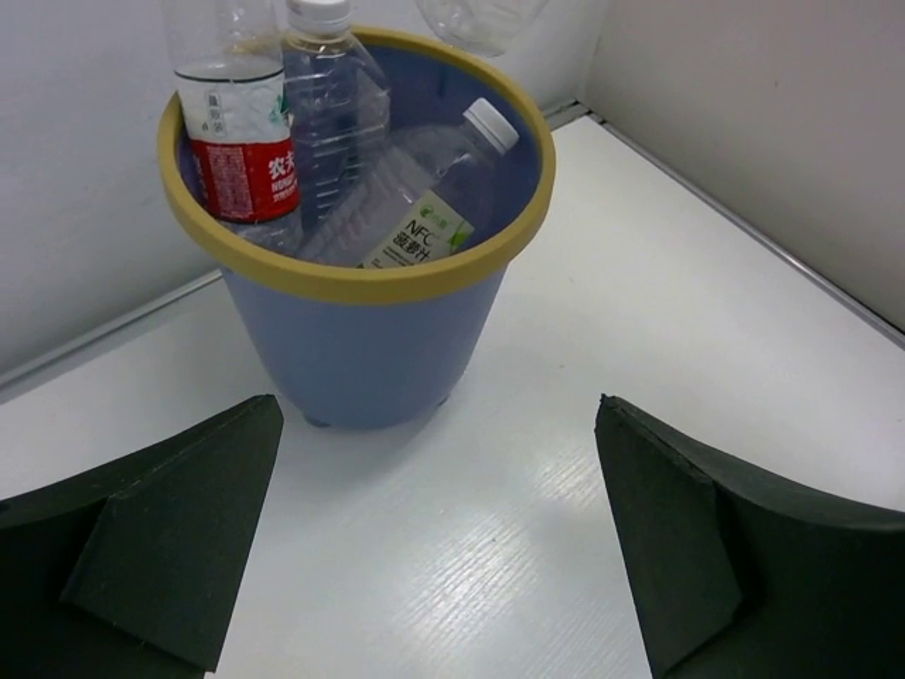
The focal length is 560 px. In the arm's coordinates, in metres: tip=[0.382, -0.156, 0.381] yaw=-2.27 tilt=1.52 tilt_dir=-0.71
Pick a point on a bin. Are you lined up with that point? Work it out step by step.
Bin: pixel (365, 350)
Spot straight below the gripper: (409, 640)
Offset right in the picture ≈ -0.039 m
Offset up in the picture ≈ 0.147 m
Picture right, in the arm's axes = (cos(yaw), sin(yaw)) = (cos(-2.27), sin(-2.27)) = (-0.644, -0.765)
Picture up, in the arm's axes = (-sin(yaw), cos(yaw)) = (0.765, -0.644)
Move = offset right * picture right + offset up * picture up = -0.039 * (-0.644, -0.765) + 0.147 * (0.765, -0.644) = (0.138, -0.065) m
New position = tip + move = (0.382, -0.156) + (0.138, -0.065) = (0.520, -0.221) m
Distance to move = sqrt(0.138^2 + (-0.065)^2) = 0.153 m
Lined up (within 0.02 m)? 0.153 >= 0.02, so no
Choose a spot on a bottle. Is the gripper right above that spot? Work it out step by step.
Bottle: pixel (221, 41)
Spot straight below the gripper: (409, 640)
Offset right in the picture ≈ -0.122 m
Offset up in the picture ≈ 0.244 m
Picture right, in the arm's axes = (cos(yaw), sin(yaw)) = (cos(-2.27), sin(-2.27)) = (-0.644, -0.765)
Picture up, in the arm's axes = (-sin(yaw), cos(yaw)) = (0.765, -0.644)
Move = offset right * picture right + offset up * picture up = -0.122 * (-0.644, -0.765) + 0.244 * (0.765, -0.644) = (0.265, -0.064) m
New position = tip + move = (0.382, -0.156) + (0.265, -0.064) = (0.647, -0.220) m
Distance to move = sqrt(0.265^2 + (-0.064)^2) = 0.273 m
Lined up (within 0.02 m)? 0.273 >= 0.02, so no
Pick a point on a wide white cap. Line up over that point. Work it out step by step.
Wide white cap: pixel (482, 113)
Spot straight below the gripper: (409, 640)
Offset right in the picture ≈ 0.032 m
Offset up in the picture ≈ 0.266 m
Picture right, in the arm's axes = (cos(yaw), sin(yaw)) = (cos(-2.27), sin(-2.27)) = (-0.644, -0.765)
Picture up, in the arm's axes = (-sin(yaw), cos(yaw)) = (0.765, -0.644)
Move = offset right * picture right + offset up * picture up = 0.032 * (-0.644, -0.765) + 0.266 * (0.765, -0.644) = (0.183, -0.196) m
New position = tip + move = (0.382, -0.156) + (0.183, -0.196) = (0.565, -0.352) m
Distance to move = sqrt(0.183^2 + (-0.196)^2) = 0.268 m
Already lined up (within 0.02 m)? 0.268 >= 0.02, so no
